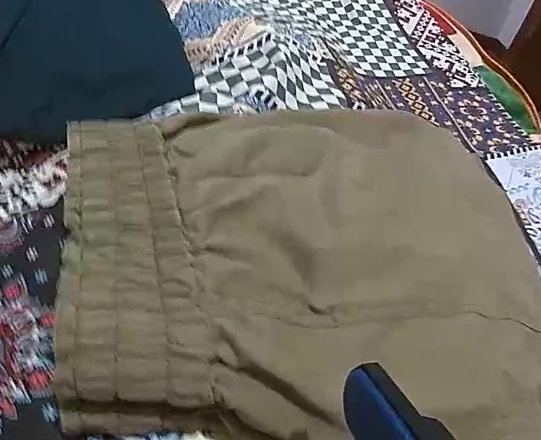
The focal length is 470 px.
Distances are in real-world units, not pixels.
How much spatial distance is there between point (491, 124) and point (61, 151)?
19.13 inches

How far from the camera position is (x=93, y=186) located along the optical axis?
199 mm

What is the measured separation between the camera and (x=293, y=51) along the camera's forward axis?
0.421 m

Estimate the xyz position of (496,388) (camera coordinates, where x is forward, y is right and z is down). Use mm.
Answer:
(188, 108, 72)

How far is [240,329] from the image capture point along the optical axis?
0.554 feet

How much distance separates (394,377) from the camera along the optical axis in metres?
0.177

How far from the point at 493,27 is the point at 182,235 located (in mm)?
2618

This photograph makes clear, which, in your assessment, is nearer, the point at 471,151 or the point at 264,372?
the point at 264,372

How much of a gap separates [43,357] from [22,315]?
0.032 metres

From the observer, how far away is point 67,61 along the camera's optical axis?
38.0 centimetres

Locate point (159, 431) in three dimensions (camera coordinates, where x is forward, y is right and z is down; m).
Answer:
(0.151, -0.036, 0.075)

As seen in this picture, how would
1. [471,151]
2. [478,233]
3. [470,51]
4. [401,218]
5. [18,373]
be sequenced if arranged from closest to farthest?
1. [18,373]
2. [401,218]
3. [478,233]
4. [471,151]
5. [470,51]

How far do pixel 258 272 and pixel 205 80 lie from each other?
0.266 metres

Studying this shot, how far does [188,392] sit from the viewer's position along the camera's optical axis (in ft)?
0.477

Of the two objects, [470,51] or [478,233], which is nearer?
[478,233]

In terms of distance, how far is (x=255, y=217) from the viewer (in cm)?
21.3

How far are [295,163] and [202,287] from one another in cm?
9.7

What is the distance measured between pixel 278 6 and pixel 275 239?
504 mm

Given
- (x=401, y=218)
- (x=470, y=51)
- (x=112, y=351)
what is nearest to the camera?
(x=112, y=351)

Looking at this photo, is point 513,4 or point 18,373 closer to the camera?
point 18,373

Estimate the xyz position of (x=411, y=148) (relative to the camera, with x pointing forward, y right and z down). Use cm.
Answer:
(39.7, 12.5, -6.1)

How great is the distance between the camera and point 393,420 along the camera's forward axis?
0.294 ft

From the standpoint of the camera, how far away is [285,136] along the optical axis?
0.256 metres
